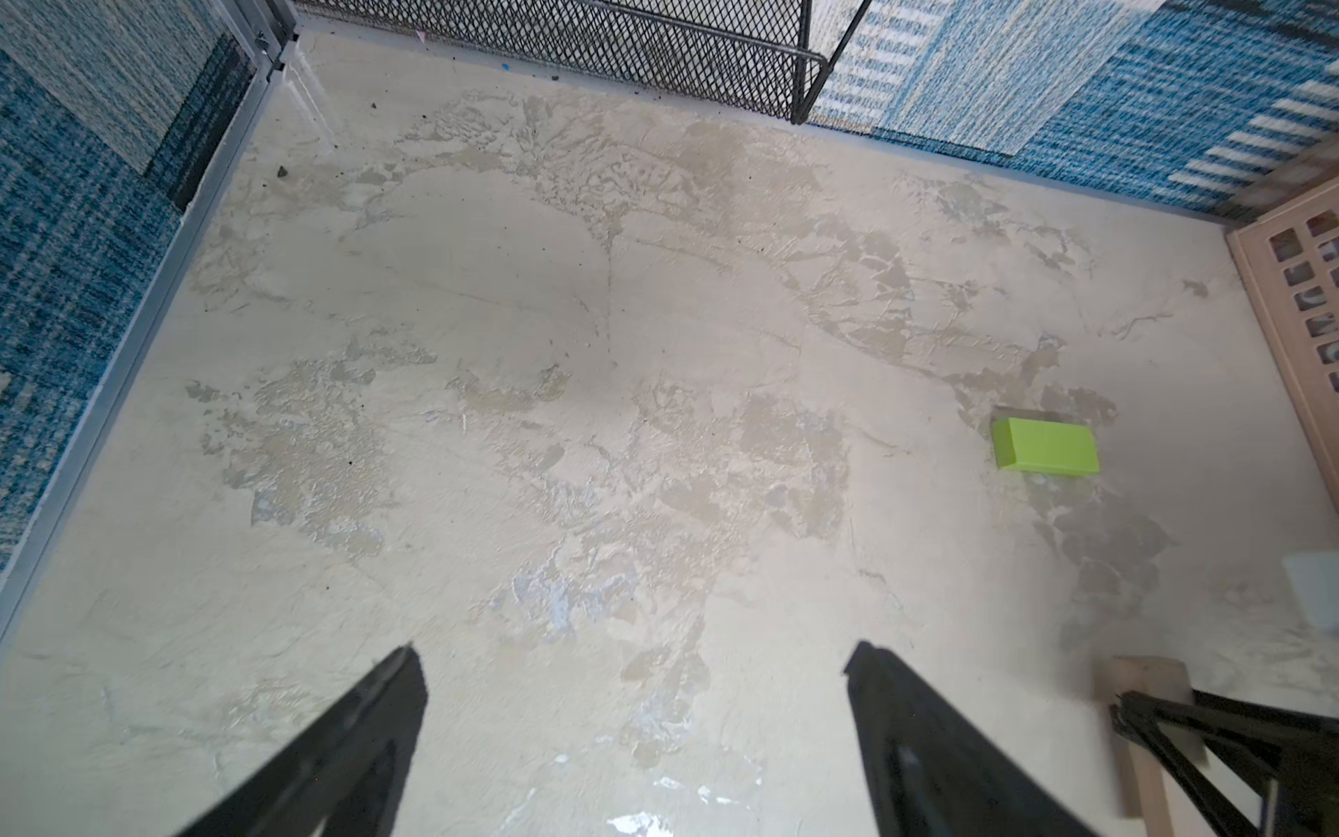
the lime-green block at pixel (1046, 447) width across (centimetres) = 3.4
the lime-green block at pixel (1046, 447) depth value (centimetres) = 30.4
